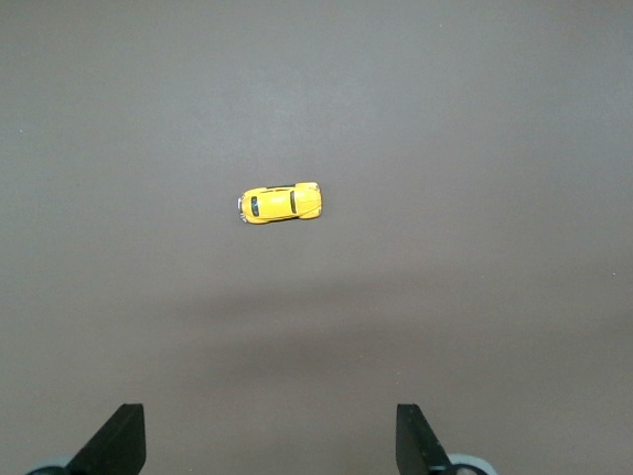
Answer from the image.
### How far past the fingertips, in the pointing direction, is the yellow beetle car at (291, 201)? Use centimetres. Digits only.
40.2

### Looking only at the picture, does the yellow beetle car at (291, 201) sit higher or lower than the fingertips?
higher

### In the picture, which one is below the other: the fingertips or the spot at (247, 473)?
the spot at (247, 473)

